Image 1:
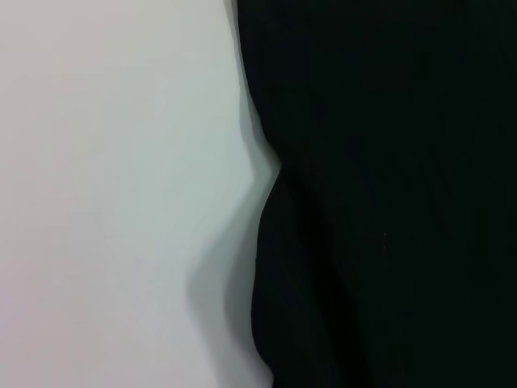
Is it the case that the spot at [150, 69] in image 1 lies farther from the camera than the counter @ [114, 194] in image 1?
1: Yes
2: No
1
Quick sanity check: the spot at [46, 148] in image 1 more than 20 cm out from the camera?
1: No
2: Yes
2
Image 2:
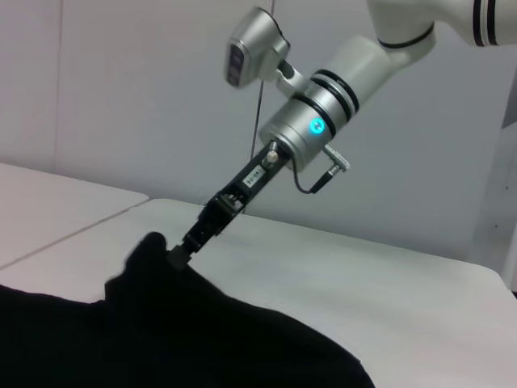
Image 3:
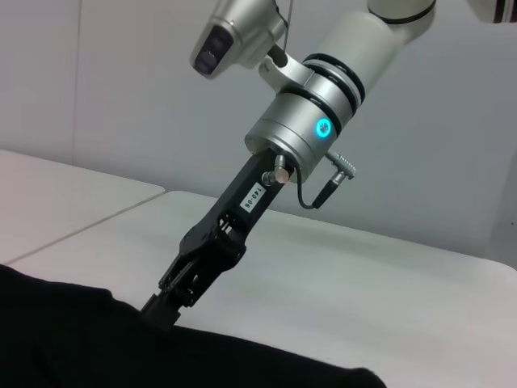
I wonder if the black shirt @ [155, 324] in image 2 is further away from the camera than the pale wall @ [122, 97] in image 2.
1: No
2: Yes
1
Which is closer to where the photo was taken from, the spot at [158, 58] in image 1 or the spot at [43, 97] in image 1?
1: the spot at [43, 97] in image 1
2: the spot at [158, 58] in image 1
1
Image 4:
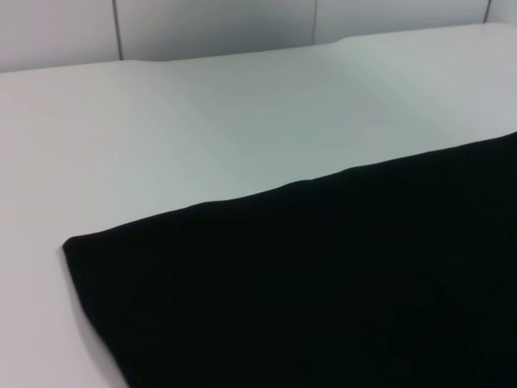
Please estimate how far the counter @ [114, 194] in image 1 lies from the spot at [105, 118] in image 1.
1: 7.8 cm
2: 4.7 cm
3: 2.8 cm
2
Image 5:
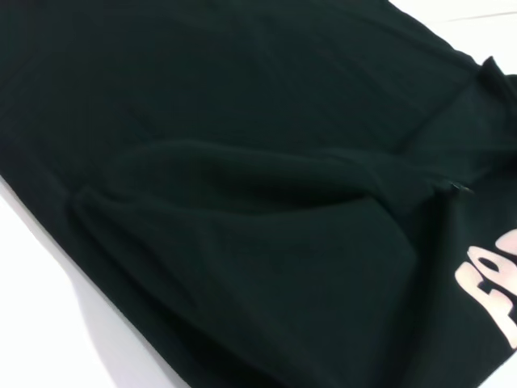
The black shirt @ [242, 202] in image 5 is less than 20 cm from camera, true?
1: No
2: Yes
1
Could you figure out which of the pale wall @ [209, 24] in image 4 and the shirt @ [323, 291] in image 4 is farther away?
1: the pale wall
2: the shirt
1
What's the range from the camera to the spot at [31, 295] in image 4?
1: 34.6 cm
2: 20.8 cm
1
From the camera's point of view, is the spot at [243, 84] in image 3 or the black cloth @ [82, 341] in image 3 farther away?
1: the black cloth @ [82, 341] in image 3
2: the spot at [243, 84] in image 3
2
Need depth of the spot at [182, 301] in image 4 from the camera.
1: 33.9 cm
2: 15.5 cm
1
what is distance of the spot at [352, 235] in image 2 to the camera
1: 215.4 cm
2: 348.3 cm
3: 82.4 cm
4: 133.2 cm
3
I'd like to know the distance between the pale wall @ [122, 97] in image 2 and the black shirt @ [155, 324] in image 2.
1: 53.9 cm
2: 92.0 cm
1
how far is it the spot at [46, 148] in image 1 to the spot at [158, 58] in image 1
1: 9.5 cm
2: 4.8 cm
1
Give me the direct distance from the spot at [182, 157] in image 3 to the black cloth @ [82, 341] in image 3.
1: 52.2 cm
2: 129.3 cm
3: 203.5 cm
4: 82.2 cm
1
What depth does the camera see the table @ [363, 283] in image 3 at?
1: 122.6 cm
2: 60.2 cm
2
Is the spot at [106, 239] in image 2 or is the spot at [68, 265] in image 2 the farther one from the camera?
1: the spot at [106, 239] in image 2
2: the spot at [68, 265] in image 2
1
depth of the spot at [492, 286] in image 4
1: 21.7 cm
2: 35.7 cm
2
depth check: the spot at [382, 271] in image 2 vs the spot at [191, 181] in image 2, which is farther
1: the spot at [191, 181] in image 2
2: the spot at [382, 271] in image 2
1
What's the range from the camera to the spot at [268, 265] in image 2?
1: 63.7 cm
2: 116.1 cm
1
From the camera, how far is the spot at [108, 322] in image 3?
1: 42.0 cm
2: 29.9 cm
1
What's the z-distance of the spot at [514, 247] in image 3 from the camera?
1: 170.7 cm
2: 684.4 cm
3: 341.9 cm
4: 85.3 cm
1
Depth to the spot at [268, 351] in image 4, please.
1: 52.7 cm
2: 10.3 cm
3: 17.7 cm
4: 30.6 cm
4
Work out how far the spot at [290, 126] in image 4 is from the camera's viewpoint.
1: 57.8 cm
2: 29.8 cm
1
